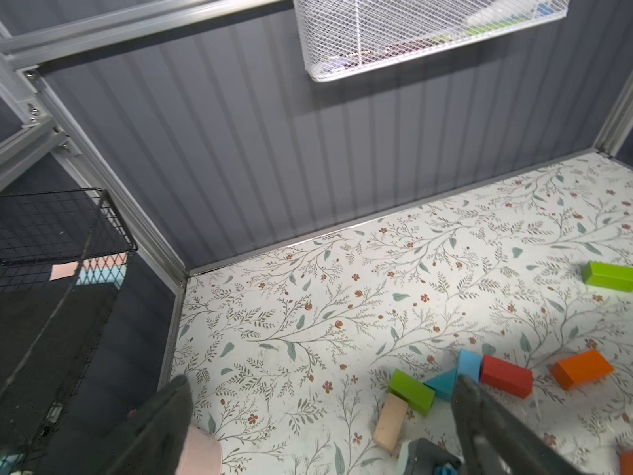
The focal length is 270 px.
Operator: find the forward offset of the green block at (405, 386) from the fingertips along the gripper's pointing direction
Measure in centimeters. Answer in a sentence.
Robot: Looking down the gripper's axis, the fingertips are behind the green block at (405, 386) by 18.9 cm.
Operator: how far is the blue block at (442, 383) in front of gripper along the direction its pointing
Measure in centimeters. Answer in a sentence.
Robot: Along the tool axis, the blue block at (442, 383) sits beyond the tool tip by 18.9 cm.
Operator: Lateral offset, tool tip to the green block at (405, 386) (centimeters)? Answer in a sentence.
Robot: Relative to the jaws, the side-to-side position of the green block at (405, 386) is 12.4 cm to the right.
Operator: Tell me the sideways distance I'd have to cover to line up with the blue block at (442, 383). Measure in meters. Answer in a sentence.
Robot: With respect to the gripper tips, the lateral displacement of the blue block at (442, 383) is 0.177 m to the right.
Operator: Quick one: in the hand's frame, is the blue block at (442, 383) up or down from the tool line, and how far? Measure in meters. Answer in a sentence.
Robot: In the gripper's own frame, the vertical correction needed to align with the blue block at (442, 383) is 0.259 m down.
